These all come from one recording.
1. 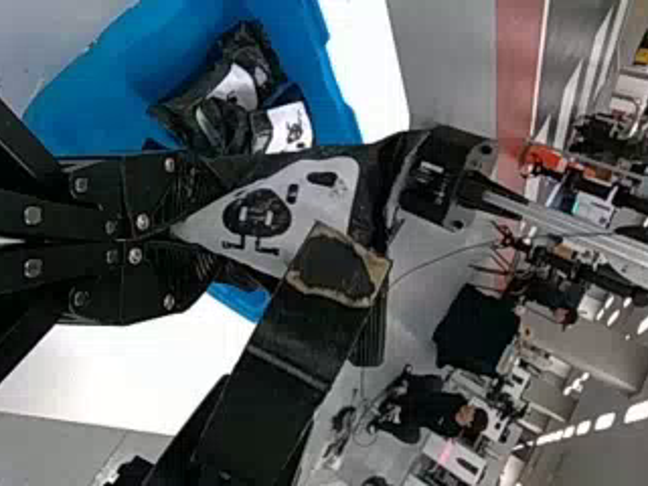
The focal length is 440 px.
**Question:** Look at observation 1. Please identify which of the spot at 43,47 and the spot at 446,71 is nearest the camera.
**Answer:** The spot at 43,47.

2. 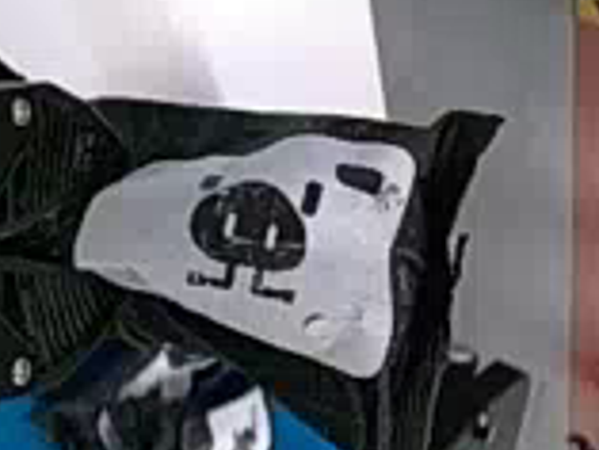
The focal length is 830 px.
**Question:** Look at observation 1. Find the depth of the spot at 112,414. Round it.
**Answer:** 47 cm.

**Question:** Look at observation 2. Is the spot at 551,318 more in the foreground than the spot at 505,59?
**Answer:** No.

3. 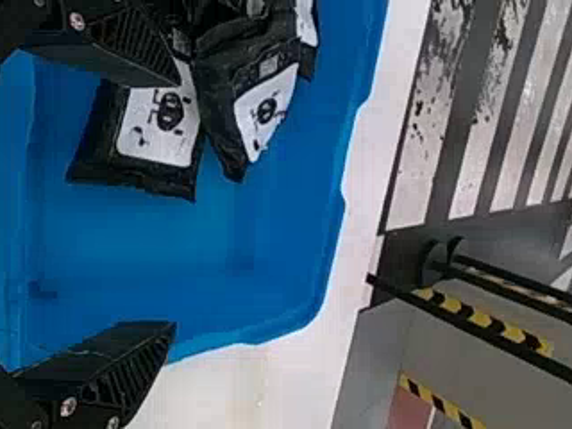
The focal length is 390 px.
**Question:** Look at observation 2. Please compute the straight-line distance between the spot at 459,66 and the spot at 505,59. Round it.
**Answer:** 26 cm.

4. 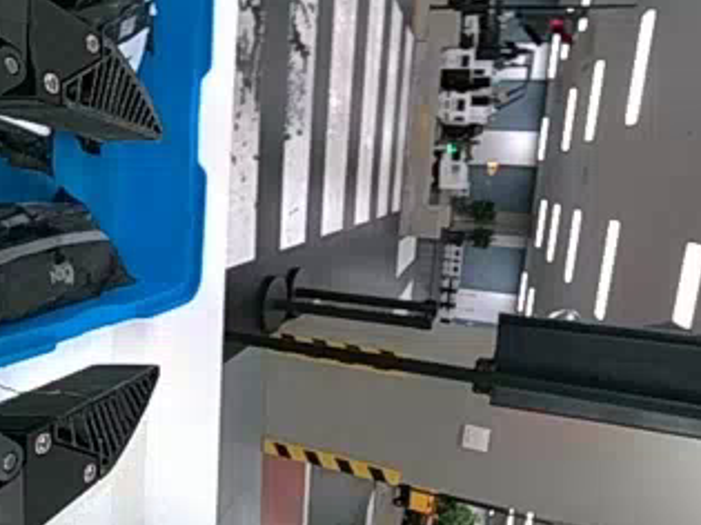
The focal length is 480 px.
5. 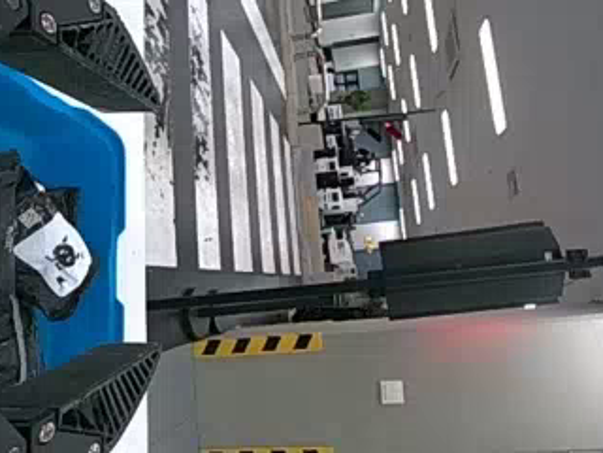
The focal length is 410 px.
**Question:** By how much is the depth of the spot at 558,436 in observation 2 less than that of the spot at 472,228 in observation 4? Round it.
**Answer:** 649 cm.

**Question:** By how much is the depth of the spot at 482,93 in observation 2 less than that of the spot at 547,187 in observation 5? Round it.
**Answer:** 115 cm.

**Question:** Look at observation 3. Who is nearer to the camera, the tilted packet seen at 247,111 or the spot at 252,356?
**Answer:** The tilted packet seen at 247,111.

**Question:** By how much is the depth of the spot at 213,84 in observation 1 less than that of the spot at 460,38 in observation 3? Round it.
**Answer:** 156 cm.

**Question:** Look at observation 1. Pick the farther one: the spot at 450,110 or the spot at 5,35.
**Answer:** The spot at 450,110.

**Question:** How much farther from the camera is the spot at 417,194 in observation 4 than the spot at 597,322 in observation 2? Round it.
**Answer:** 333 cm.

